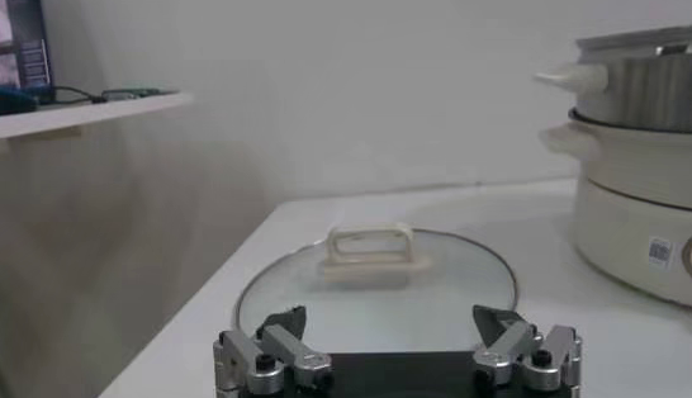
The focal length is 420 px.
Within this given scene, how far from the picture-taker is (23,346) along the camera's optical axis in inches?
41.33

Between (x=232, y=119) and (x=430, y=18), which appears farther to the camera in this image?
(x=232, y=119)

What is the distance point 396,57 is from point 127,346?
88.4cm

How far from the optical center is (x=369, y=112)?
72.1 cm

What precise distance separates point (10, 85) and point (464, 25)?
760 mm

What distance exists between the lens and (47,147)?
0.859 meters

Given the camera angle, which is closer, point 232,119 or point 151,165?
point 232,119

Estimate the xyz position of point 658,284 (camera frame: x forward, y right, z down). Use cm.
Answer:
(32.9, 26.1, 7.1)

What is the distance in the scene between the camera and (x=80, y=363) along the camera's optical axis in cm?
103.4

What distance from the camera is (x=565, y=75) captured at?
14.41 inches

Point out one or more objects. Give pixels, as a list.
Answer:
- cover (375, 273)

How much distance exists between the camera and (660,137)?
0.298m

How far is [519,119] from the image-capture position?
67.8cm

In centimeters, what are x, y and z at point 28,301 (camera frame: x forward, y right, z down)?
(99.6, -74.0, 23.9)

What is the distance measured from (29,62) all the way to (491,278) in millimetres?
804

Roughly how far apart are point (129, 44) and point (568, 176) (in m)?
0.799

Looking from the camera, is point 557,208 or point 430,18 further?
point 430,18

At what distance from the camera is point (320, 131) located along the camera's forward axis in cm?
74.7
